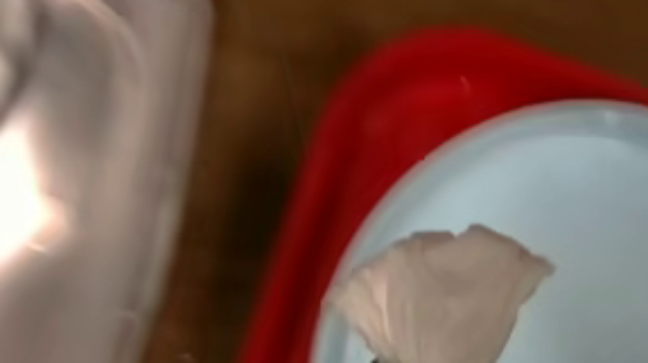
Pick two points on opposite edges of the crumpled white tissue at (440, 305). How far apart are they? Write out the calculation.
Physical size ≈ 2.1 cm
Edges: (383, 250), (496, 360)
Size in the image = √((496 − 383)² + (360 − 250)²) = 158 px
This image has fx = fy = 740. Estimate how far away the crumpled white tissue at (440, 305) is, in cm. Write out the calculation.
Distance = focal length × physical size / size in the image = 740 × 2.1 / 158 = 9.8 cm
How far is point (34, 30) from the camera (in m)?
0.231
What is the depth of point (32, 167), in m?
0.230
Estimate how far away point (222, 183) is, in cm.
24.3
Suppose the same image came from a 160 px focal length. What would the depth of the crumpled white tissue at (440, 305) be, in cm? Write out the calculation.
Distance = focal length × physical size / size in the image = 160 × 2.1 / 158 = 2.1 cm
